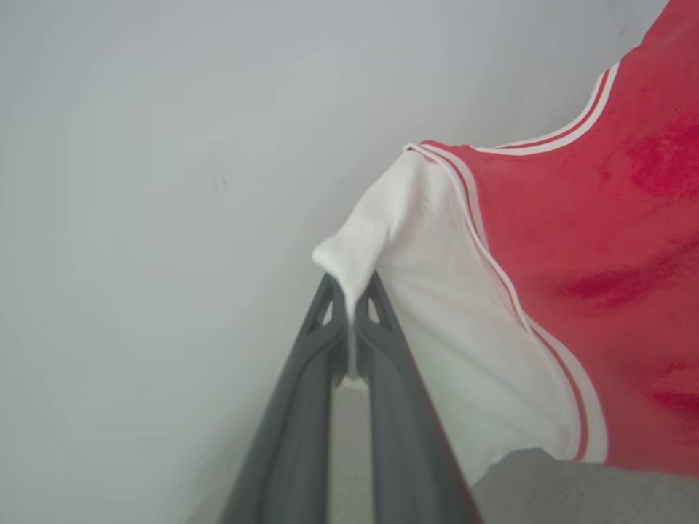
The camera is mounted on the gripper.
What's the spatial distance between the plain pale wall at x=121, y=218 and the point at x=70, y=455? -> Just about 40.7cm.
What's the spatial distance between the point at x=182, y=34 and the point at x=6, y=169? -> Just about 21.9cm.
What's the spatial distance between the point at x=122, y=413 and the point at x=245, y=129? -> Just about 43.0cm.
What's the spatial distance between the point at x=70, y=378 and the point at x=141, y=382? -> Just about 8.8cm.
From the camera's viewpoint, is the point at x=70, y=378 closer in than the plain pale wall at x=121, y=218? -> nope
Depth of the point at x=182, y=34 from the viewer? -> Close to 34.9cm.
